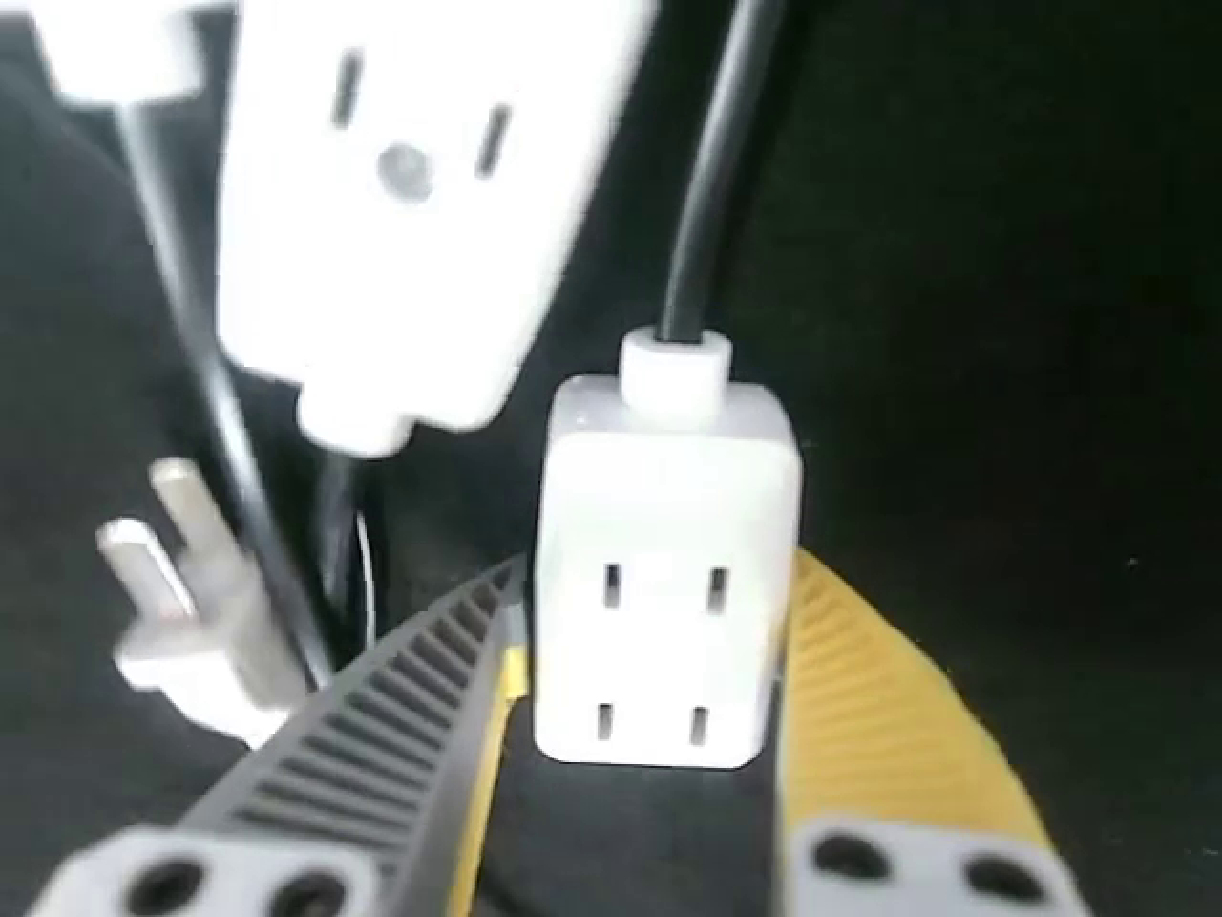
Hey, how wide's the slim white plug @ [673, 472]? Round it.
0.03 m.
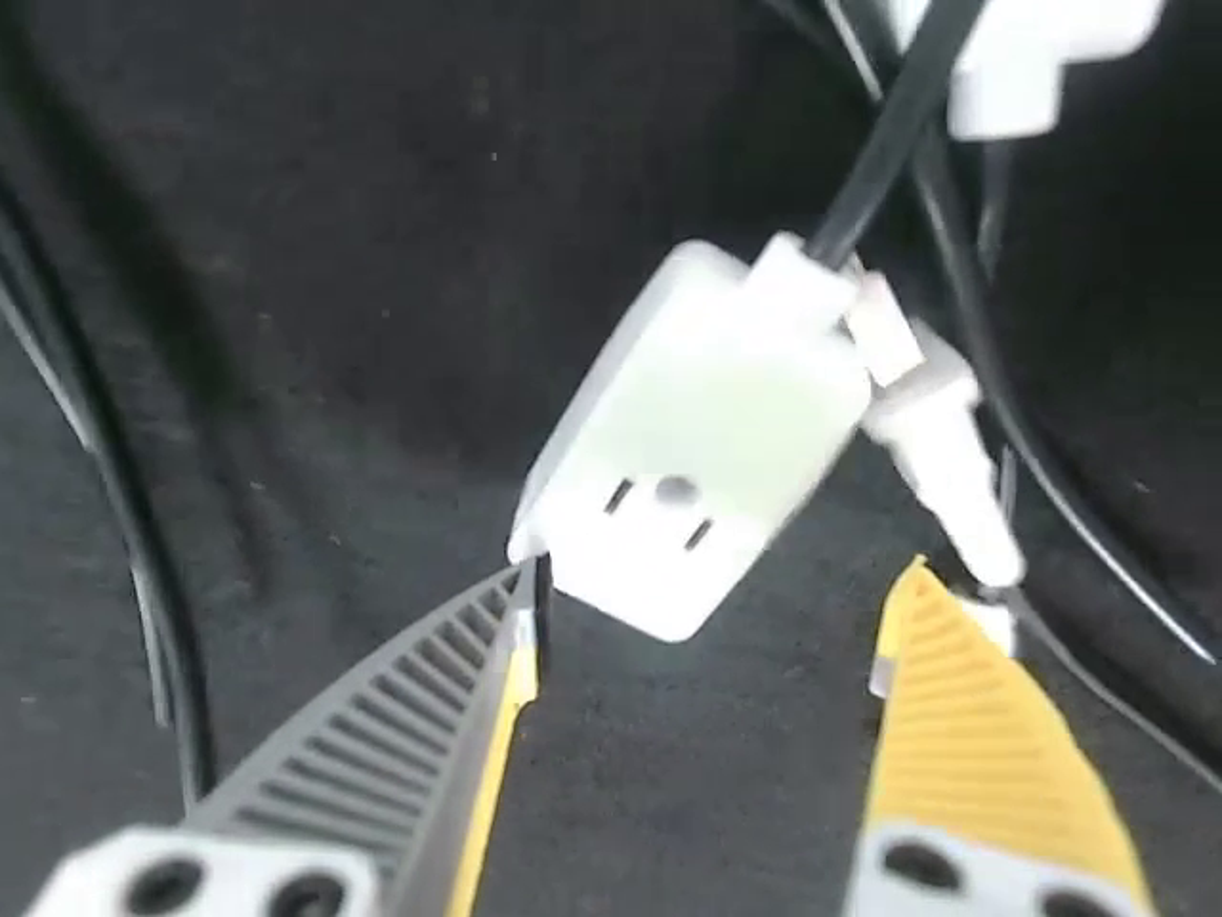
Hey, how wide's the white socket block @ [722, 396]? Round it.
0.03 m.
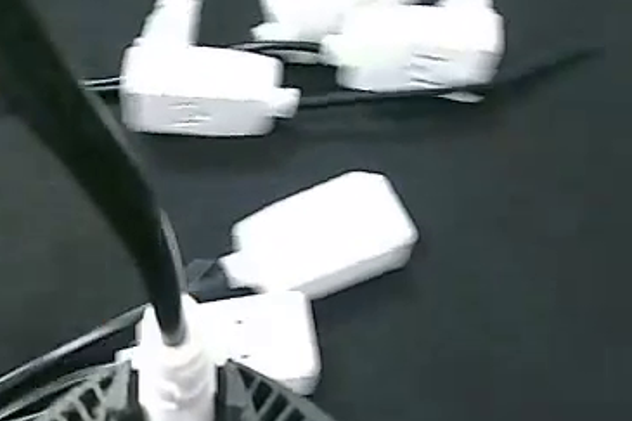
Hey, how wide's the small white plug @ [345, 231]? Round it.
0.03 m.
